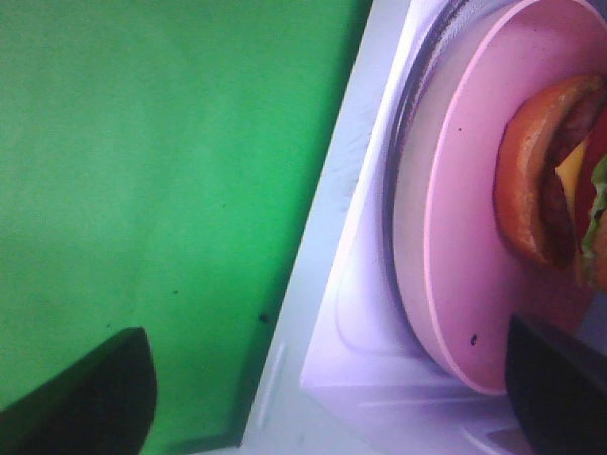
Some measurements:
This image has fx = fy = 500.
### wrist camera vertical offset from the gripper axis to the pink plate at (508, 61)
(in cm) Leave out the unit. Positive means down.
-5.6

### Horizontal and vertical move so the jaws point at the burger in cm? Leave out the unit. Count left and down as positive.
[-13.7, -0.3]

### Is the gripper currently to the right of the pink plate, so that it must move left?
No.

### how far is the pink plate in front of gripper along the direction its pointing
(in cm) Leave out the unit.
19.2

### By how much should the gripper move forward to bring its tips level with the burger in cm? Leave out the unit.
16.4

